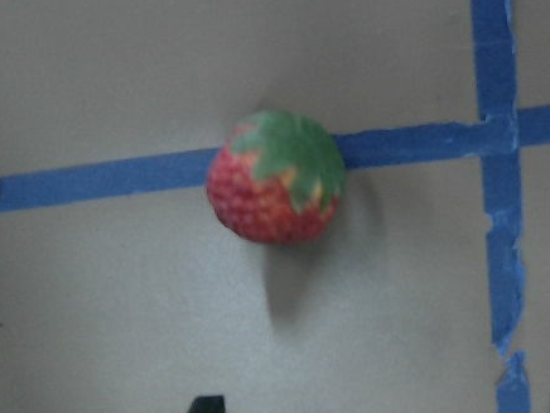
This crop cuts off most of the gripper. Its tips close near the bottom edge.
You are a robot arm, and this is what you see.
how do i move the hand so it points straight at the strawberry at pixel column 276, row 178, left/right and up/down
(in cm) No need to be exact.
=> Left 3 centimetres, then up 6 centimetres.
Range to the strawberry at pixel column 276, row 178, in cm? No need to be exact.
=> Approx. 14 centimetres.
